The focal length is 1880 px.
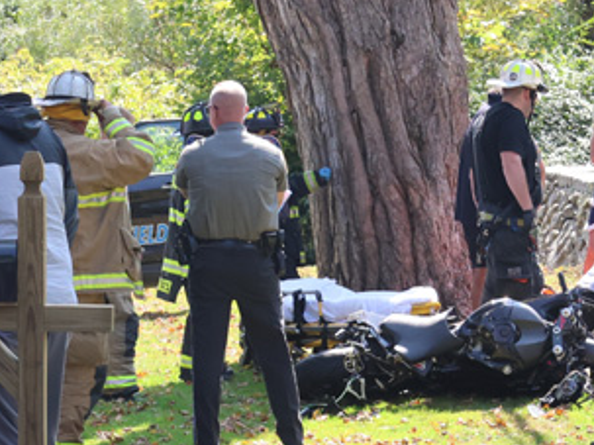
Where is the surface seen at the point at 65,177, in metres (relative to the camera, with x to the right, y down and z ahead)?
(-1.00, -0.20, 8.13)

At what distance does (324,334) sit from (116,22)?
65.4 feet

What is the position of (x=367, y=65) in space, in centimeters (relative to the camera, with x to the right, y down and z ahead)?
(51, -115, 1396)

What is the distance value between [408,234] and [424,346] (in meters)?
2.62

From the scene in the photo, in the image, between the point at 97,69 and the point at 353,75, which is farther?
the point at 97,69

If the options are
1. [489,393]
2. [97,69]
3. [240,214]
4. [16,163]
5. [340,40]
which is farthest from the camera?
[97,69]

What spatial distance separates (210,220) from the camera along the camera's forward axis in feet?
32.4

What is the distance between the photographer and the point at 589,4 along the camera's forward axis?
3004 cm

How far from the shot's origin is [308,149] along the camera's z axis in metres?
14.4

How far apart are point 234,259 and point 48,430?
2405 mm

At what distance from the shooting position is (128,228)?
10.7 metres

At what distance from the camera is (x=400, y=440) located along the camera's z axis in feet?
34.4

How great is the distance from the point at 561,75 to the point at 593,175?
12.1ft

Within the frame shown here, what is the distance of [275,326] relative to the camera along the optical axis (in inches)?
393

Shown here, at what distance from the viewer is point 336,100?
46.2 feet

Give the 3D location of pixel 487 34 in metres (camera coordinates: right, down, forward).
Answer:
(2.14, -2.14, 21.85)

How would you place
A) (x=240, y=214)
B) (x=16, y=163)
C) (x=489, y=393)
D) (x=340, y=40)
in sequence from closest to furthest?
1. (x=16, y=163)
2. (x=240, y=214)
3. (x=489, y=393)
4. (x=340, y=40)

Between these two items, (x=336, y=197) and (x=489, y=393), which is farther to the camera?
(x=336, y=197)

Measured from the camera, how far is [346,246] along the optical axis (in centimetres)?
1440

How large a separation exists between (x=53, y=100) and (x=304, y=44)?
4.08 meters

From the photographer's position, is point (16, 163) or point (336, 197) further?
point (336, 197)

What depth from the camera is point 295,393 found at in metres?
10.1

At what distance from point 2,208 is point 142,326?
29.8 ft
